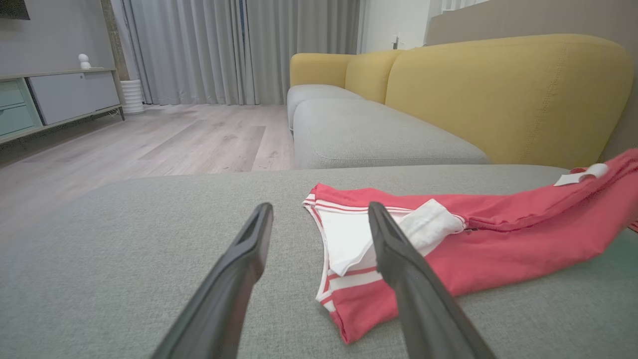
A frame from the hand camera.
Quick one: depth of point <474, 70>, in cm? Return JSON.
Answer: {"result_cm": 83.0}
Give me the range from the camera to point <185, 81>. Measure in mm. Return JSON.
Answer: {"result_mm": 3307}
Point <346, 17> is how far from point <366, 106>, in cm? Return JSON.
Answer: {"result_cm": 274.0}
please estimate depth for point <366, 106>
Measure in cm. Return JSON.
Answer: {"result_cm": 121.2}
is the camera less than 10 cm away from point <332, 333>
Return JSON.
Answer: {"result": false}
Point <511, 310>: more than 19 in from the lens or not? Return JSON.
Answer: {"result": false}
